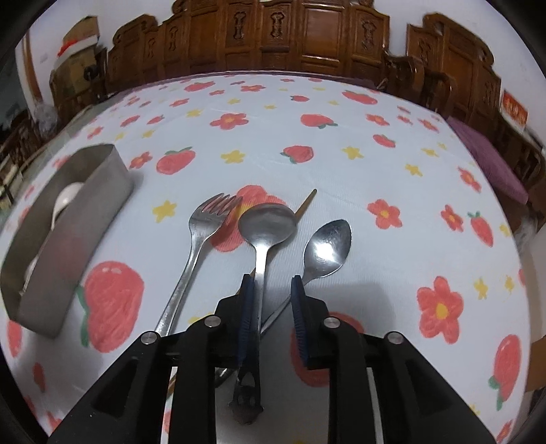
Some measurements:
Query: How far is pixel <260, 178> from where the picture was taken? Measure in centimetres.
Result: 19.4
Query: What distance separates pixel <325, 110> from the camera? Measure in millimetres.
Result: 296
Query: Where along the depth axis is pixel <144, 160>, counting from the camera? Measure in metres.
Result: 0.228
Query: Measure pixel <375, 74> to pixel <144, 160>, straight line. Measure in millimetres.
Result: 1132
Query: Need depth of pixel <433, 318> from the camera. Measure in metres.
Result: 0.112
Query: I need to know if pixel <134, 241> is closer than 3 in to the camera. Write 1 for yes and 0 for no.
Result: 0
